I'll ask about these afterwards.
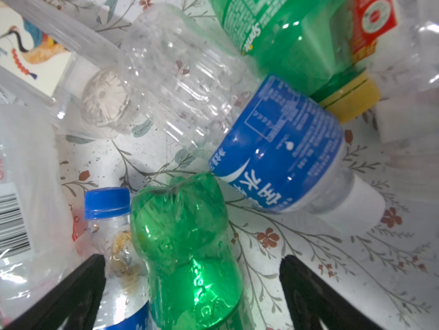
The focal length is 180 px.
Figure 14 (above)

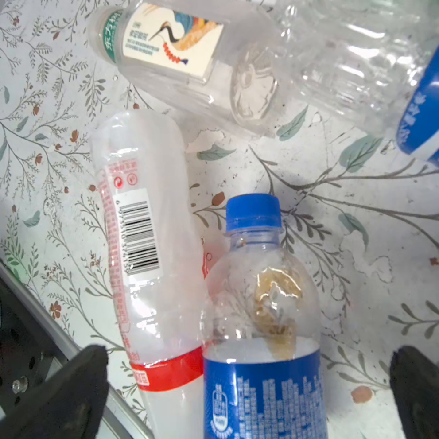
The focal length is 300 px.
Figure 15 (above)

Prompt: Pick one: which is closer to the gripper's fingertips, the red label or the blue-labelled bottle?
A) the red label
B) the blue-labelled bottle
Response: B) the blue-labelled bottle

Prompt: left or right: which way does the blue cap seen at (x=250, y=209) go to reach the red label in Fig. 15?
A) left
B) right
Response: A) left

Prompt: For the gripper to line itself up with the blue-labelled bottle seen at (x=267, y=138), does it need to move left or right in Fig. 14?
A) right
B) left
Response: A) right

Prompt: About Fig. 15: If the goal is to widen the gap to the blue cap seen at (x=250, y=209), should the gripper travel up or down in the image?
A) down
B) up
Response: A) down

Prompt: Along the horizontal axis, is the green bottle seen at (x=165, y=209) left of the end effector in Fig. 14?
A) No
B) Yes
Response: B) Yes

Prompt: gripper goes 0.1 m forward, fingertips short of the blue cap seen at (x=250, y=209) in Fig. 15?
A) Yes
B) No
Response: B) No

